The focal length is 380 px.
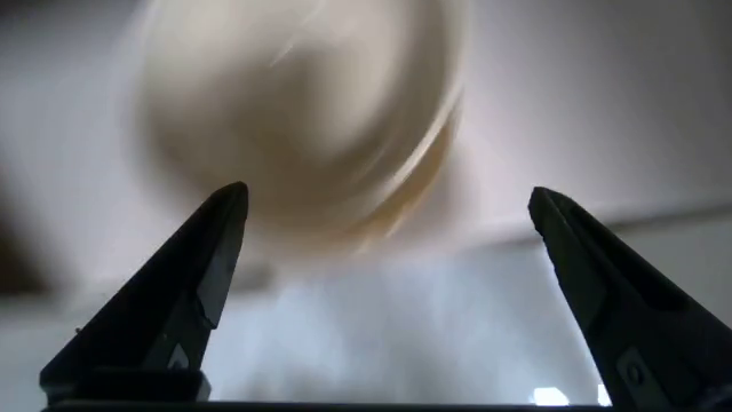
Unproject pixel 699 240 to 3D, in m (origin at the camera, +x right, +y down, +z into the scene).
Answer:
(0.448, 0.047, 0.499)

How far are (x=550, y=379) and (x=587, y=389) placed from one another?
1.88 inches

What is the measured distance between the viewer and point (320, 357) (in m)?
0.577

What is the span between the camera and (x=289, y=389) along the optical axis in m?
0.581

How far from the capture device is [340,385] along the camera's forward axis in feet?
1.861

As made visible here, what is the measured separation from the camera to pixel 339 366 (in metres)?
0.570

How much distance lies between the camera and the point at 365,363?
22.18 inches

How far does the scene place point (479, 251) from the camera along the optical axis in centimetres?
46.1

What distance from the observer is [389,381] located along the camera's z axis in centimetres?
55.4

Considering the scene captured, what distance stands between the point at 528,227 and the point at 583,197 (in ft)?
0.234

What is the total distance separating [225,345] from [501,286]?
1.456ft

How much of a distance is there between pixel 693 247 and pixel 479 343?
12.35 inches

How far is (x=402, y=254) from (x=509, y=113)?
225 millimetres

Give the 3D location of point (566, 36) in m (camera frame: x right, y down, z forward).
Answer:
(0.243, -0.205, 0.449)

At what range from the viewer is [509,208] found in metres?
0.464

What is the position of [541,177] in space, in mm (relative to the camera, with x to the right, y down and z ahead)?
(219, -35, 465)

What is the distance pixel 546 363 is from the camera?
519 millimetres

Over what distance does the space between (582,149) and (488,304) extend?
0.806 feet
